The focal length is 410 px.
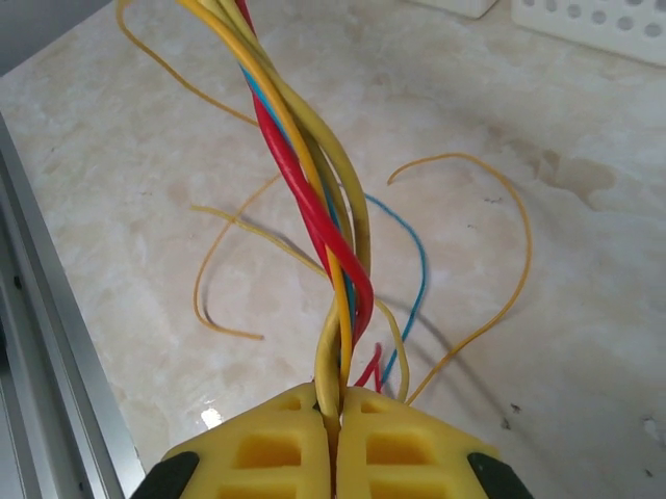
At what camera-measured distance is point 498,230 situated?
219mm

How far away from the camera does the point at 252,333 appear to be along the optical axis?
23.0cm

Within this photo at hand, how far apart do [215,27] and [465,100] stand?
9.17 inches

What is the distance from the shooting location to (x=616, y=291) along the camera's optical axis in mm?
190

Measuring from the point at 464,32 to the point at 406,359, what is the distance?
0.785 ft

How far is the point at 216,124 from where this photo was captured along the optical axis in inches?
12.60

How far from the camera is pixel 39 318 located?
284mm

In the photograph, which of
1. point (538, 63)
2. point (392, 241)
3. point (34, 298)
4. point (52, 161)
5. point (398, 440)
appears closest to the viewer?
point (398, 440)

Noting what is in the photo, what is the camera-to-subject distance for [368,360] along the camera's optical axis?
0.206 metres

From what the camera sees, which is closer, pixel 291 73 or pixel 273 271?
pixel 273 271

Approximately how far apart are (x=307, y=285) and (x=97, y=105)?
11.58 inches

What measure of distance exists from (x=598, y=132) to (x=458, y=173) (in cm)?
8.1

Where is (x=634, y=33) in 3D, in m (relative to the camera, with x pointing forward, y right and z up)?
(0.231, 0.172, 0.126)

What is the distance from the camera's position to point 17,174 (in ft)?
1.199

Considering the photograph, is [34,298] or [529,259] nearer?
[529,259]

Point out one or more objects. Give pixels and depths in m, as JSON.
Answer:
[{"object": "tabletop", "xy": [583, 313], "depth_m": 0.190}]

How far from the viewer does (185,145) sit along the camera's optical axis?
31.9cm

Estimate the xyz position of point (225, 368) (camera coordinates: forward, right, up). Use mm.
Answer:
(224, -59, -63)
